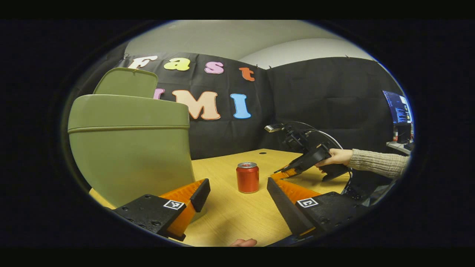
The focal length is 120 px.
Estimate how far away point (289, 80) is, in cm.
101.0
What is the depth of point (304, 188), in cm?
10.0
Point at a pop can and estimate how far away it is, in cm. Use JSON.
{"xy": [248, 177], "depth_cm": 27.5}
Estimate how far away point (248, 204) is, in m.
0.237
